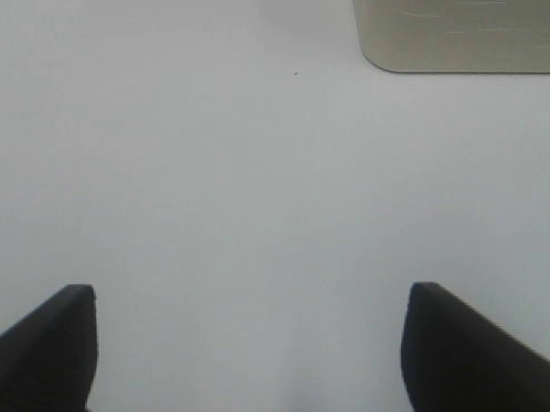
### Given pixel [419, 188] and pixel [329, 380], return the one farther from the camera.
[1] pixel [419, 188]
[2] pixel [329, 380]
[1] pixel [419, 188]

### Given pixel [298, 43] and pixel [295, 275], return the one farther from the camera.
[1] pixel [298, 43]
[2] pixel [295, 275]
[1] pixel [298, 43]

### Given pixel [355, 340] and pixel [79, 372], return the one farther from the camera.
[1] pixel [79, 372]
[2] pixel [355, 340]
[2] pixel [355, 340]

